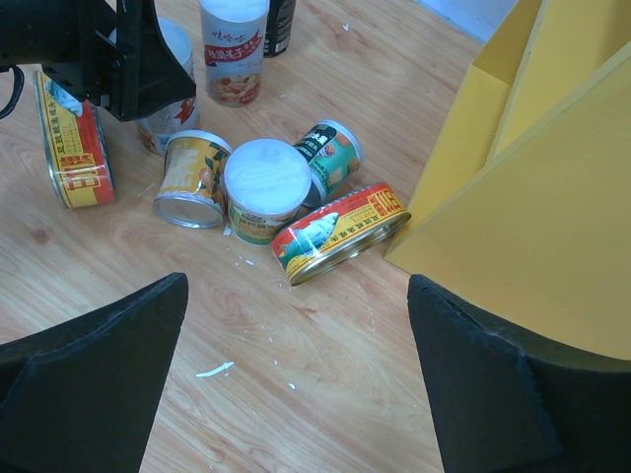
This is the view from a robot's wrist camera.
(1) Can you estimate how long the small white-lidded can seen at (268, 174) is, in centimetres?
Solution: 10.2 cm
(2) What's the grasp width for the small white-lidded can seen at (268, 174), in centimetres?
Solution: 7.1 cm
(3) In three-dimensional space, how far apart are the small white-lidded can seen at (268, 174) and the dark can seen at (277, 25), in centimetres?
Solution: 22.9 cm
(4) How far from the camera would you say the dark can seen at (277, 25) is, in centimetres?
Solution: 45.1 cm
